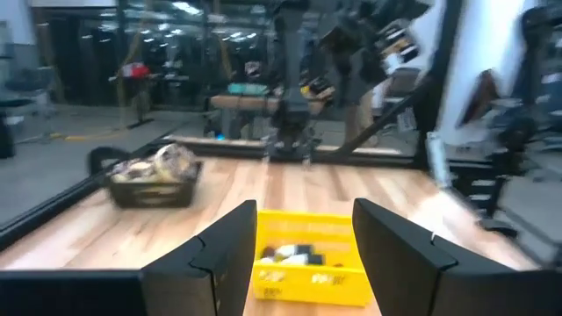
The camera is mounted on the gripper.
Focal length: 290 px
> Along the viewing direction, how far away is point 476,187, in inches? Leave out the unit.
30.3
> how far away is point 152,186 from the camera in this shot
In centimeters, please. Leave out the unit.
48.0
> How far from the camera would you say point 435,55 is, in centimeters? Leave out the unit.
67.4
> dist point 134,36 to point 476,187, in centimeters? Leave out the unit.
472.5
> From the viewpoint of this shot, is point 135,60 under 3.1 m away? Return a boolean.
False
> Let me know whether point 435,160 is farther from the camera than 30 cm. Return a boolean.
True
